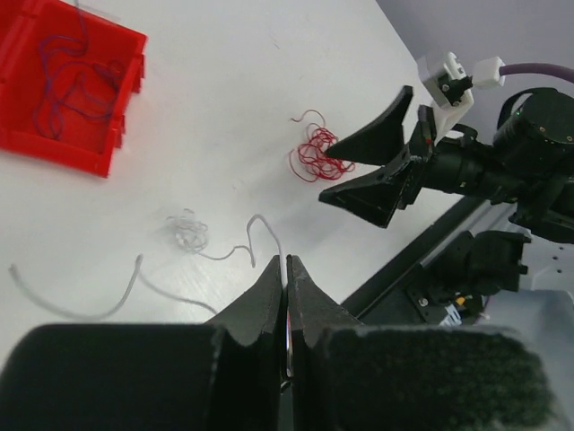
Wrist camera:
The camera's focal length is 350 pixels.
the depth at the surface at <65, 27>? ~42.1 cm
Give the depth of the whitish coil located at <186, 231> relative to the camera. ~47.5 cm
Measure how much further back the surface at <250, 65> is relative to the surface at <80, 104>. ~12.2 cm
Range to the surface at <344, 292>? ~54.3 cm
